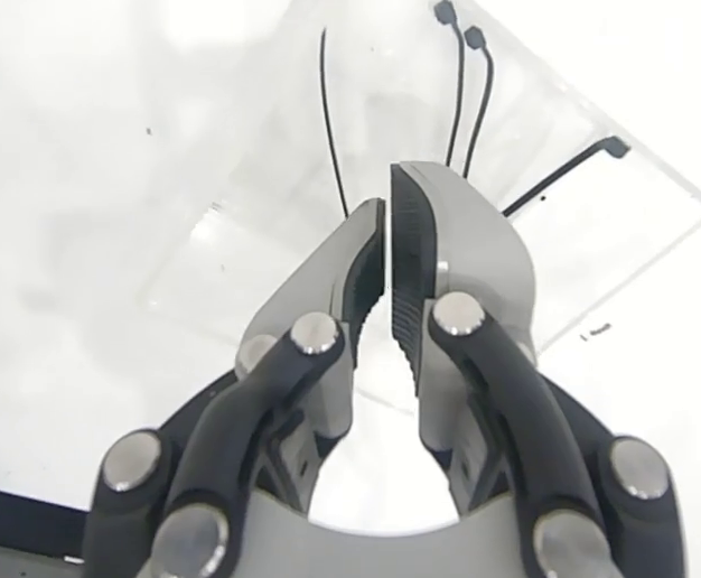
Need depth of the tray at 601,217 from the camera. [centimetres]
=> 15.4
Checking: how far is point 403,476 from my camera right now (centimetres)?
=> 25.6
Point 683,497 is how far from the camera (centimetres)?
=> 28.2
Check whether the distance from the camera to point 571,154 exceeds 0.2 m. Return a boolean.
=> False
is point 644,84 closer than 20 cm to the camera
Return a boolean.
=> True
